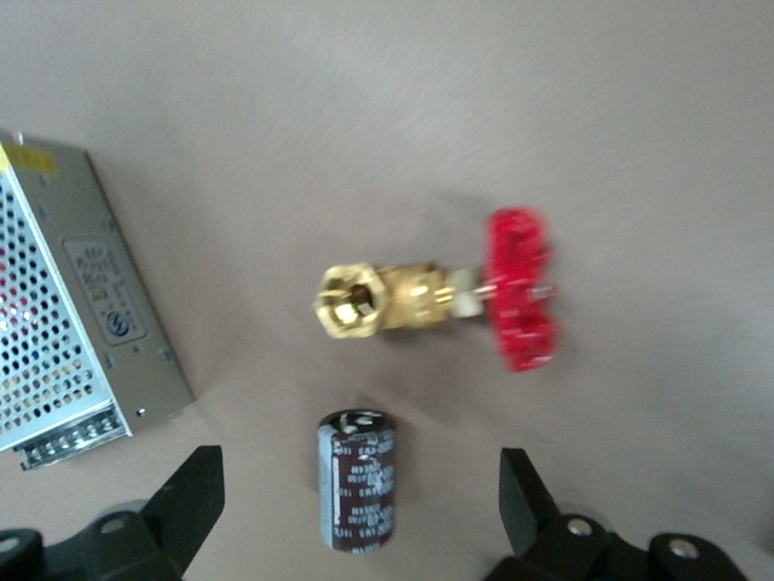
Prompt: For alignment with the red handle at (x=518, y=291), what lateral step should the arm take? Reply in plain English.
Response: The lateral move that lines the hand up with the red handle at (x=518, y=291) is 4.6 centimetres right.

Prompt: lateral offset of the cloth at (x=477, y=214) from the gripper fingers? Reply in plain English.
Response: I can't see the cloth here.

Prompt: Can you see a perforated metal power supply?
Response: Yes.

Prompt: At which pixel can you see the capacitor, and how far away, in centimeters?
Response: (x=358, y=499), 17.5 centimetres

